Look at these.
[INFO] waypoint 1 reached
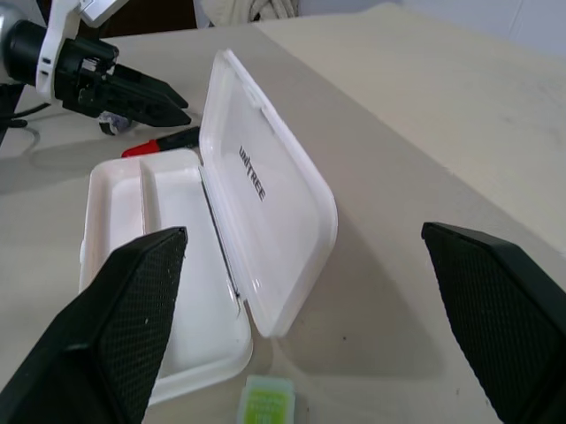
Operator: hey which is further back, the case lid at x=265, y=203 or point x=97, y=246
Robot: Point x=97, y=246
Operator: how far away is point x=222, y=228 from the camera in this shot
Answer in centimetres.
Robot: Roughly 23.9 cm
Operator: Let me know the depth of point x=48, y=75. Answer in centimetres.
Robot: Roughly 27.3 cm
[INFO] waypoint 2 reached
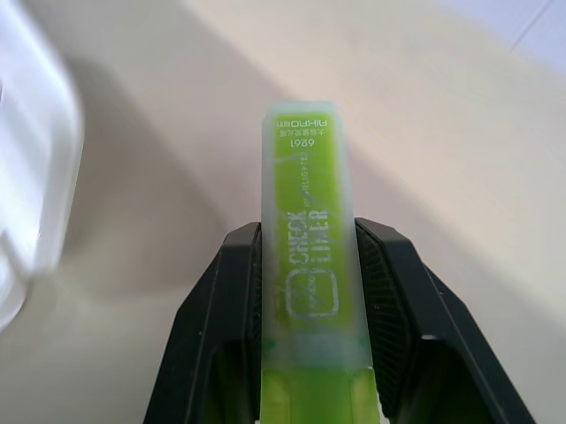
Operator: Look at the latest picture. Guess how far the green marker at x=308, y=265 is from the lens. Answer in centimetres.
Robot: Roughly 8.1 cm
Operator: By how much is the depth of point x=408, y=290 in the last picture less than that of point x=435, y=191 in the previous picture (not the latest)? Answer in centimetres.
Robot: 23.6 cm
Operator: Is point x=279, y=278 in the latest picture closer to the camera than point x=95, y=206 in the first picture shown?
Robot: Yes
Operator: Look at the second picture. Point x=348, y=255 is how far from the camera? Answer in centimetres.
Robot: Roughly 8.2 cm
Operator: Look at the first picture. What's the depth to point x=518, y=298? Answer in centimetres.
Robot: Roughly 6.4 cm
